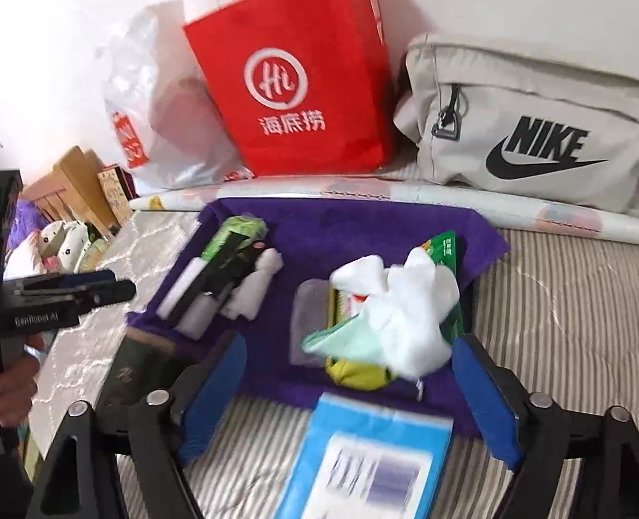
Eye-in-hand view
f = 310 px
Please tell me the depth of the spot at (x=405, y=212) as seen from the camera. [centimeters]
Its depth is about 30.8cm.

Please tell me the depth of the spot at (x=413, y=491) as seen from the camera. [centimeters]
Its depth is about 13.4cm.

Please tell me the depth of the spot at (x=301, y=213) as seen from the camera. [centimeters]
Its depth is about 36.0cm.

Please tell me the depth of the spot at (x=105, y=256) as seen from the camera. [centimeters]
Its depth is about 49.8cm.

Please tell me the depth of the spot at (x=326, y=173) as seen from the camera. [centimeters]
Its depth is about 42.6cm.

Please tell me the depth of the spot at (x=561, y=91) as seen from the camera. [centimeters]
Its depth is about 20.6cm.

